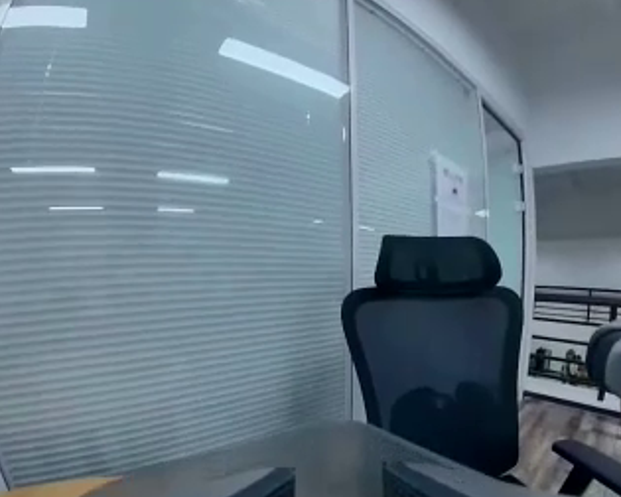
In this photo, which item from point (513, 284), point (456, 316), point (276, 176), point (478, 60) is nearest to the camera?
point (456, 316)

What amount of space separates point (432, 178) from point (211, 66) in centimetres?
99.6

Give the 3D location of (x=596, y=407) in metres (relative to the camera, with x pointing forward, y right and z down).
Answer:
(1.609, 2.402, 1.197)

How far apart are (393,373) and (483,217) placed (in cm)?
131.7

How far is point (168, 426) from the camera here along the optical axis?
62.1 cm

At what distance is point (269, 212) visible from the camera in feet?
2.795

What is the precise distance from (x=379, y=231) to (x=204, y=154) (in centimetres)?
65.0

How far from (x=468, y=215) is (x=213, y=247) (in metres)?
1.318

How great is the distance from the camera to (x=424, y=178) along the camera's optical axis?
1277mm

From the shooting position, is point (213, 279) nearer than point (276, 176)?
Yes

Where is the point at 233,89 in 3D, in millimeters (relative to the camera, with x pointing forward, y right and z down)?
(817, -216, -452)

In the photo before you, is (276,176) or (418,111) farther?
(418,111)

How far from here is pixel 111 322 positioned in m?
0.591

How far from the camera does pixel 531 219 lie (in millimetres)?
2152

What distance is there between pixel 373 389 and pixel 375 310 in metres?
0.202

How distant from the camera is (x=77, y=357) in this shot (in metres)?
0.535

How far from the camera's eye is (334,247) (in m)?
0.975

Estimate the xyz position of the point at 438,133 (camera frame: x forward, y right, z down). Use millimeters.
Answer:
(1371, 605, -578)

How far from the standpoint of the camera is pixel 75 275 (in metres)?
0.561

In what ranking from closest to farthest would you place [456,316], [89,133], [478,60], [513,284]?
[89,133]
[456,316]
[478,60]
[513,284]

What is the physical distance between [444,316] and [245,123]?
75.9 centimetres

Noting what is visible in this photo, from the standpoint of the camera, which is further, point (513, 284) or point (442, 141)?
point (513, 284)

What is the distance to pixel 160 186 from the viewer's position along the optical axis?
69.0cm
